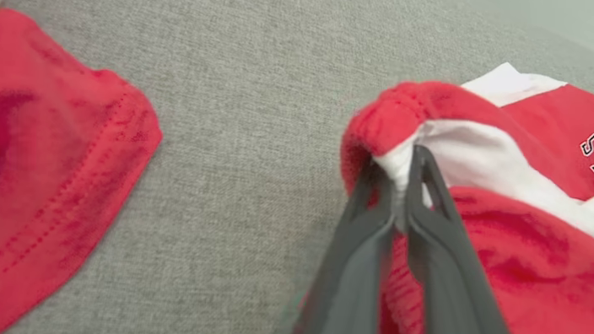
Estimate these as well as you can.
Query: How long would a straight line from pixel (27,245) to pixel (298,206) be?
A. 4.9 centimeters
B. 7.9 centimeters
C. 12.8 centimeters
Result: B.
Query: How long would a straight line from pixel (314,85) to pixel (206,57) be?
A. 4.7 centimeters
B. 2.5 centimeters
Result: A.
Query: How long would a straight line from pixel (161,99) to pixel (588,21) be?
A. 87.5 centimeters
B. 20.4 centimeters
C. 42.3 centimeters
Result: A.
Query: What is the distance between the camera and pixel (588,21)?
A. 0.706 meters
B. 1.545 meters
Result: A.
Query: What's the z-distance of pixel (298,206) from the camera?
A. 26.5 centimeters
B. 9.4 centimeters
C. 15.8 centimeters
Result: C.
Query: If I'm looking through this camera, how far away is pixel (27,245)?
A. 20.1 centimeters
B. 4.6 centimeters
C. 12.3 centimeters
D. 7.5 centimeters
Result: C.
